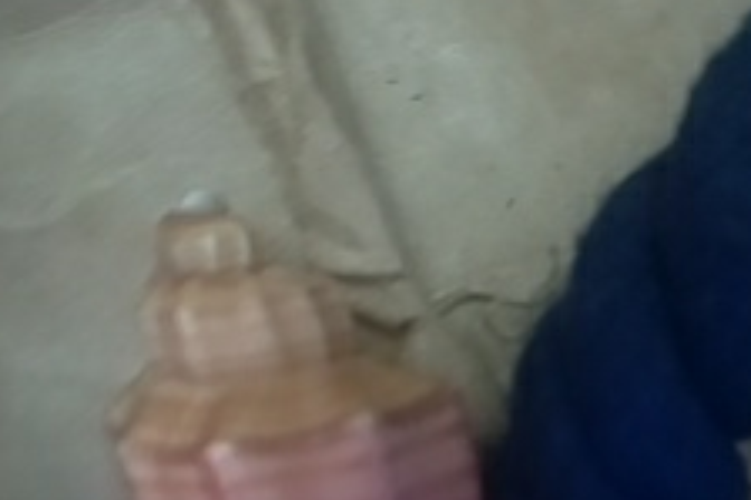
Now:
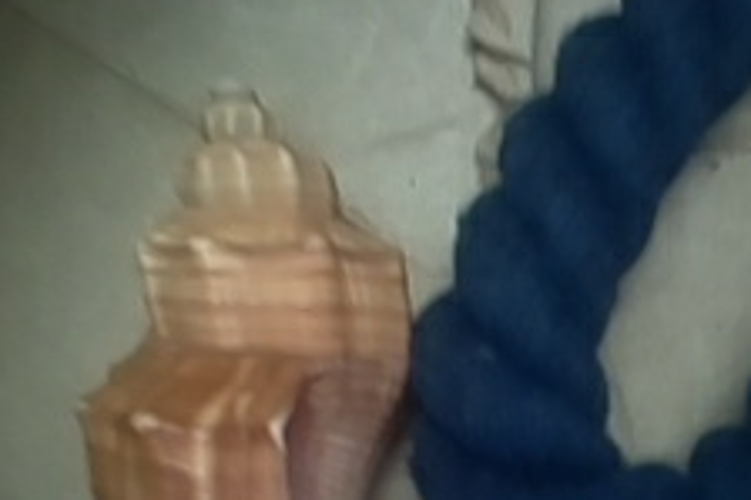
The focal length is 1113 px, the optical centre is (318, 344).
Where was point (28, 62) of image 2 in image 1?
out of view
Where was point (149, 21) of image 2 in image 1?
out of view
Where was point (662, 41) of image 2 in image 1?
moved
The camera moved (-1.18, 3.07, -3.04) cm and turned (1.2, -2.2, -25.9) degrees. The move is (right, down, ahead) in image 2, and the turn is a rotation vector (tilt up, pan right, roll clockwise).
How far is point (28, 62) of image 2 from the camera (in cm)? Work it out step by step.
Same point in image 1: out of view, so can't triangulate
Depth by eye ≈ 12.8 cm
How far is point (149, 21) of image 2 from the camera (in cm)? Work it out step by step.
Same point in image 1: out of view, so can't triangulate
Depth by eye ≈ 12.7 cm
